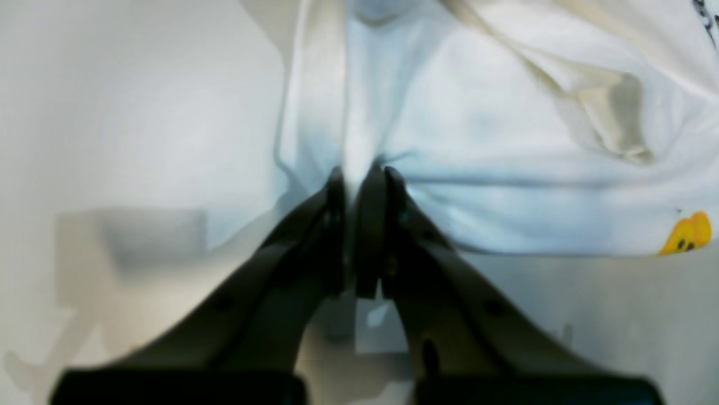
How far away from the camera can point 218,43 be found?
4.48 inches

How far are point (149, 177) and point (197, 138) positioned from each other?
0.074 feet

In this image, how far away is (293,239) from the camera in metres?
0.083

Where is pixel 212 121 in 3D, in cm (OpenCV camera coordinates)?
(-5.7, -3.2, 11.4)

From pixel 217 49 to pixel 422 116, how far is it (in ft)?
0.270

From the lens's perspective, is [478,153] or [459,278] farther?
[478,153]

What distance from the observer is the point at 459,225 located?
0.418ft

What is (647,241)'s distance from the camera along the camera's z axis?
5.57 inches

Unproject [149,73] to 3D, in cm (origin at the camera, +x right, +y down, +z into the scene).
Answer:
(-7.9, -4.8, 11.1)

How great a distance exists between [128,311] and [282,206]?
0.234 ft

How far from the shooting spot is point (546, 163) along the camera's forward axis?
5.13 inches

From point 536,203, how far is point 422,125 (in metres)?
0.060

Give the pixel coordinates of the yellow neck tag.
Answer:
(688, 234)

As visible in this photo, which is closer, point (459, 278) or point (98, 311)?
point (459, 278)

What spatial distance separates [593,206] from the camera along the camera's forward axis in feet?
0.445

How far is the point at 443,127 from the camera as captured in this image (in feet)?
0.407

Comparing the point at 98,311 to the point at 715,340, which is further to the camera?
the point at 715,340

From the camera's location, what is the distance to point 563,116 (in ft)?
0.435
